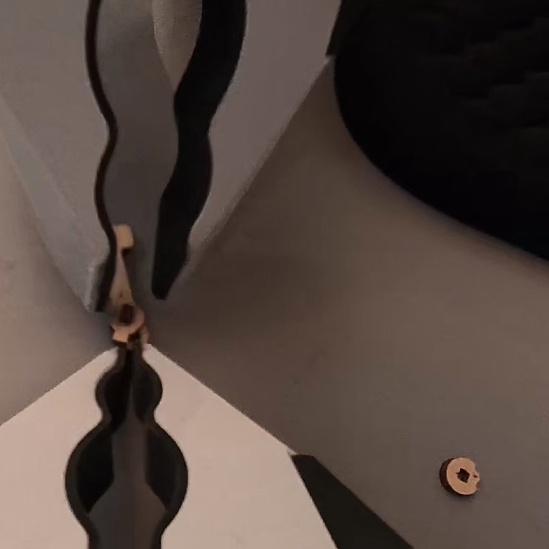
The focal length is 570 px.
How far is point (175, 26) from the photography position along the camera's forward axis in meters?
0.15

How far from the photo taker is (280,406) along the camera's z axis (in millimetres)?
162

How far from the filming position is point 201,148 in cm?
12.5

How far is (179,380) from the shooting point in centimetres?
11.3

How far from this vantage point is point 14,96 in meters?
0.10

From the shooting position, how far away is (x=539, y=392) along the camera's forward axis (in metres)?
0.20
